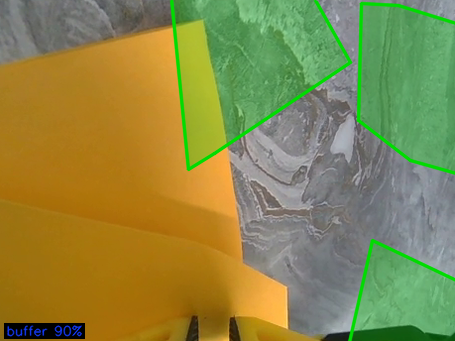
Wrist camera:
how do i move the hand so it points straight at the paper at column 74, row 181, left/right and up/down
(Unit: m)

Translate 0.026 meters to the left and 0.043 meters up.

